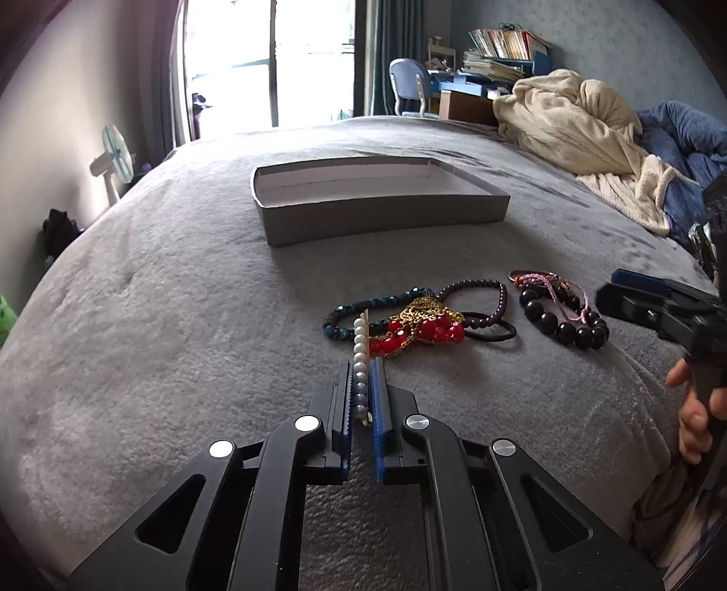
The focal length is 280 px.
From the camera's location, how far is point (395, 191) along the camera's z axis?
1.222 feet

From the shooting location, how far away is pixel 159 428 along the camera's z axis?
9.7 centimetres

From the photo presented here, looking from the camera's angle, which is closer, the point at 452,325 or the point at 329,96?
the point at 452,325

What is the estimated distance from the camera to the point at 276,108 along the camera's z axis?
7.022 feet

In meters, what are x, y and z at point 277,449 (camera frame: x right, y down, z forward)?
(-0.024, 0.041, 0.066)

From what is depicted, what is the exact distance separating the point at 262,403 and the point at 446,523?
0.10 m

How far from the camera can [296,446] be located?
0.225 feet

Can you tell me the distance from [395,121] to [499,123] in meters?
0.61

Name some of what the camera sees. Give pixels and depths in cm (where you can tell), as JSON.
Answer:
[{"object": "pearl hair clip", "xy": [360, 346], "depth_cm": 13.3}, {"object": "blue bead bracelet", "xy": [359, 307]}, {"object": "empty grey box", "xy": [377, 200], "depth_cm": 24.4}, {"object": "purple bead bracelet", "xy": [486, 303]}, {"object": "black hair tie", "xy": [491, 330]}, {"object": "cream blanket", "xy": [573, 127], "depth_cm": 67.1}]

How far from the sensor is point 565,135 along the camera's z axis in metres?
0.71

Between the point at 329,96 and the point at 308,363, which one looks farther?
the point at 329,96

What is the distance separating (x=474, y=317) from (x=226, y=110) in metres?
3.18

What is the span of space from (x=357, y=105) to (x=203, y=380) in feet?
9.30

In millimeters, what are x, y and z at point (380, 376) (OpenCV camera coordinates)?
(6, 29, 106)

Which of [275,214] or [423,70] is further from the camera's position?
[423,70]

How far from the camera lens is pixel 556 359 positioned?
0.14 m

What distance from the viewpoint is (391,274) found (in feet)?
0.70

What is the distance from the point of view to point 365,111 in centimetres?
221.6
